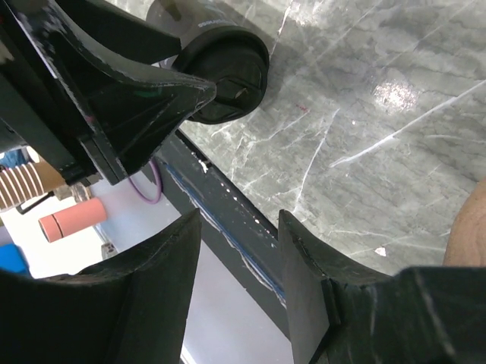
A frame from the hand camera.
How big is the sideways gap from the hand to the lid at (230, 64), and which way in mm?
Left: 9 millimeters
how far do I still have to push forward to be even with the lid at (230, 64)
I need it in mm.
About 122 millimeters
